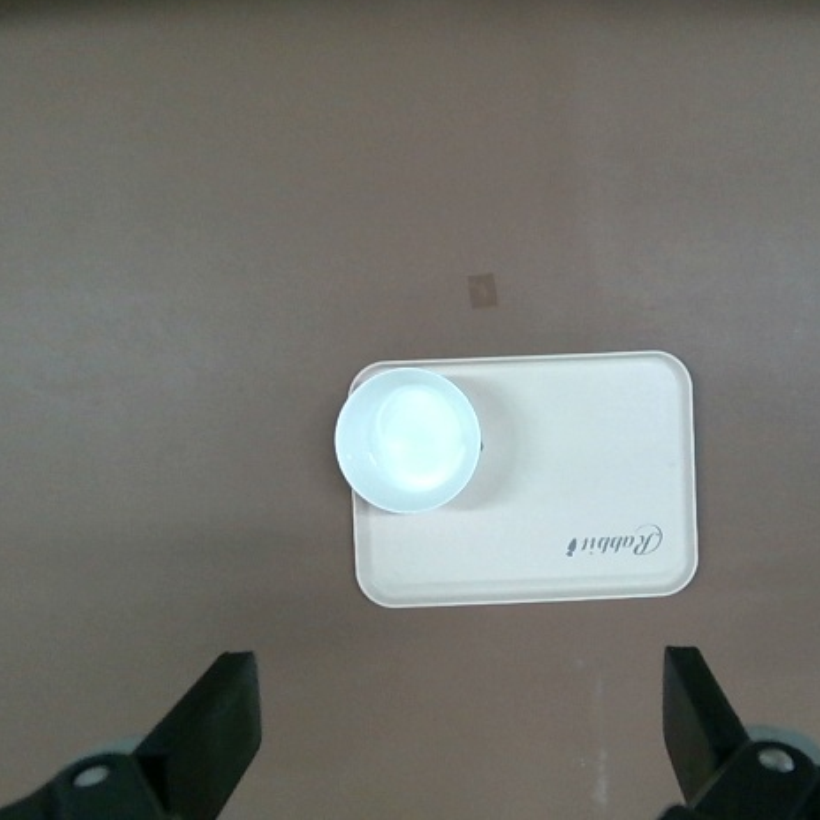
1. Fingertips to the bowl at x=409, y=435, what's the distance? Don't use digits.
Forty-four centimetres
